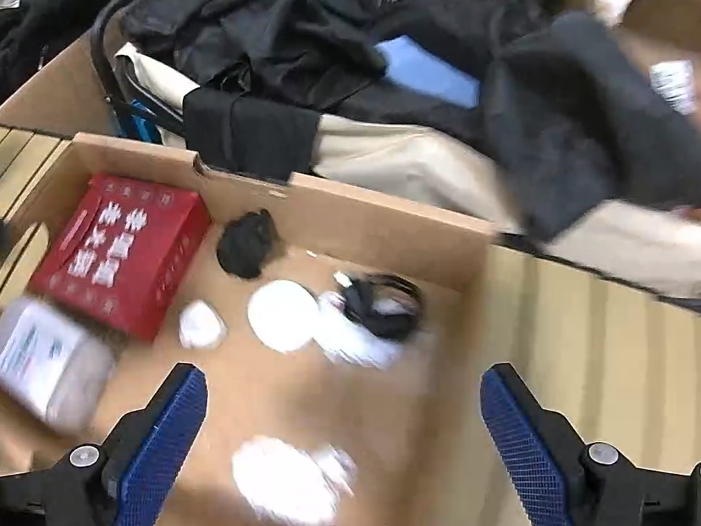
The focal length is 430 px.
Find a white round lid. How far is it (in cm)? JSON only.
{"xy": [280, 313], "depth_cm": 25.4}
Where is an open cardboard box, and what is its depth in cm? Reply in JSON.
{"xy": [413, 214], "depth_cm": 23.2}
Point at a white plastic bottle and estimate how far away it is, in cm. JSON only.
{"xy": [41, 360], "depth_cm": 20.9}
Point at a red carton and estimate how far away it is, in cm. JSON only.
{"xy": [119, 256], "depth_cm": 25.6}
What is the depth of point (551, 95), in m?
0.26
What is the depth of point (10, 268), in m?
0.29
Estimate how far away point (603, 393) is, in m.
0.24
